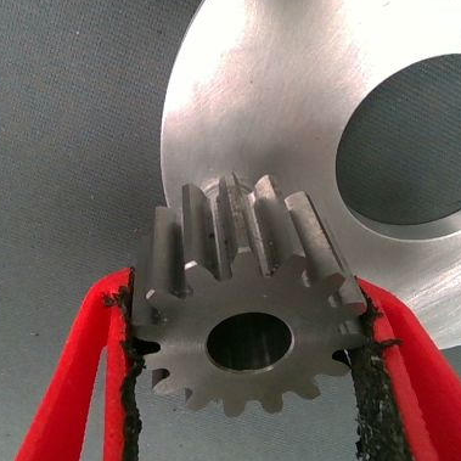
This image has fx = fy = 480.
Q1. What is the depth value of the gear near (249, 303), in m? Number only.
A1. 0.076

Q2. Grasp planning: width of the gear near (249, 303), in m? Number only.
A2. 0.036

